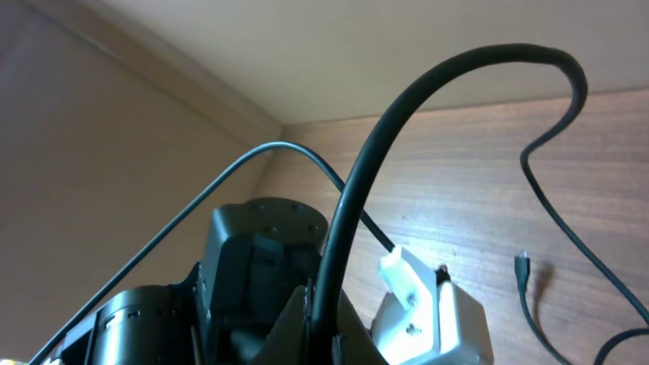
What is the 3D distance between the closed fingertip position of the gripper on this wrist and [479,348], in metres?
0.10

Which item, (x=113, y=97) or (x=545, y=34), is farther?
(x=113, y=97)

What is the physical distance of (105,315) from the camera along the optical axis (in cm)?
19.6

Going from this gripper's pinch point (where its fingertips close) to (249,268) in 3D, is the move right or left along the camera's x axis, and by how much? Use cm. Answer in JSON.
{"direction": "left", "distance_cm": 4.0}

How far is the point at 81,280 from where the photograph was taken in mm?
749

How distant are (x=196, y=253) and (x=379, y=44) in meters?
0.71

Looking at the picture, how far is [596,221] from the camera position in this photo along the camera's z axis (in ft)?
1.17

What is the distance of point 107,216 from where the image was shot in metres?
0.78

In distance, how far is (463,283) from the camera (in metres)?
0.43

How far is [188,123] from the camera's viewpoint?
2.853ft

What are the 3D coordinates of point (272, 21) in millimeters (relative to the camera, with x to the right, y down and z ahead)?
(-84, -276, 565)

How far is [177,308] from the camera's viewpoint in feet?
0.70

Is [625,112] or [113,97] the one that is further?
[113,97]

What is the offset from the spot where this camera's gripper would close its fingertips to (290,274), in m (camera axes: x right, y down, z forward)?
(-0.017, 0.018, 0.092)

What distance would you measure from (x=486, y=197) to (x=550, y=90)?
6.64 inches

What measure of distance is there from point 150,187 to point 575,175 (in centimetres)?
85.5

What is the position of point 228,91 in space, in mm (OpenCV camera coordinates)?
(-256, -249, 910)

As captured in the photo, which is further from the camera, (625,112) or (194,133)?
(194,133)

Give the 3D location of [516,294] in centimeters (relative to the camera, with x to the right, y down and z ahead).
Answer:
(22.8, 13.2, 38.1)

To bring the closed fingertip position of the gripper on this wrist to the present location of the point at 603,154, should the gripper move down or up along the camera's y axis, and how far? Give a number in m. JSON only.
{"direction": "up", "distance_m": 0.066}

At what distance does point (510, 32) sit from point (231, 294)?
0.42 meters

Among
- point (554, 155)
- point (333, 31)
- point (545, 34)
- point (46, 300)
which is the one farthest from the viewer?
point (46, 300)

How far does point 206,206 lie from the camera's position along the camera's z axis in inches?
35.49

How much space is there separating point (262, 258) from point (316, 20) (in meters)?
0.45

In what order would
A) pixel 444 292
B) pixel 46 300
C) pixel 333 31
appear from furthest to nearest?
pixel 46 300
pixel 333 31
pixel 444 292

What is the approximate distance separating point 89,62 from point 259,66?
0.39 m

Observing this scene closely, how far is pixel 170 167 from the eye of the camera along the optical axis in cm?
85.1
